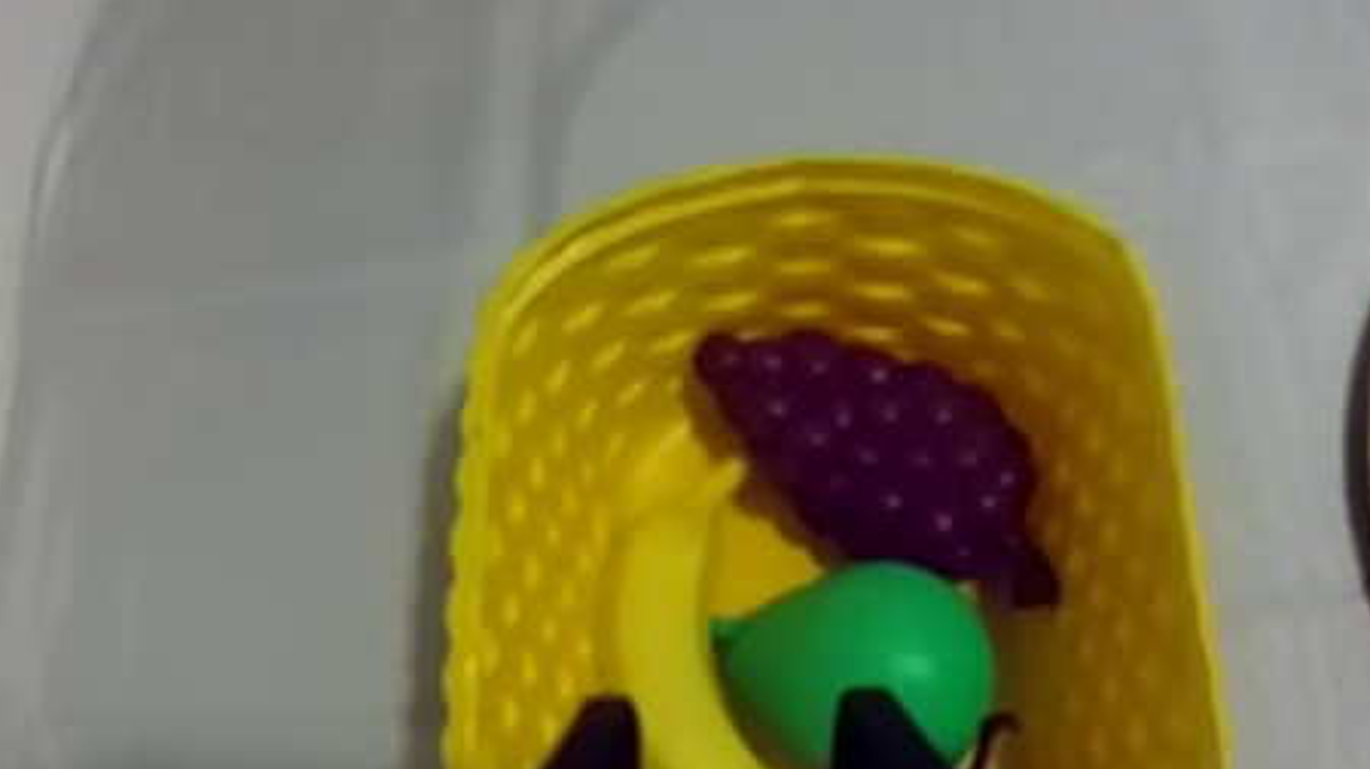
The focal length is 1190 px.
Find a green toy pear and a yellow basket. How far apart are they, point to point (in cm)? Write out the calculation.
Green toy pear: at (874, 630), depth: about 33.1 cm
Yellow basket: at (910, 254), depth: about 34.3 cm
Offset in the image plane: about 10.9 cm
Depth offset = 34.3 - 33.1 = 1.2 cm
Straight-line distance = sqrt(offset in the image plane^2 + depth offset^2) = sqrt(10.9^2 + 1.2^2) = 11.0 cm
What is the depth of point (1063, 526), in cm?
33.8
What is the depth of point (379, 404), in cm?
43.7
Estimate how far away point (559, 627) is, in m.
0.34
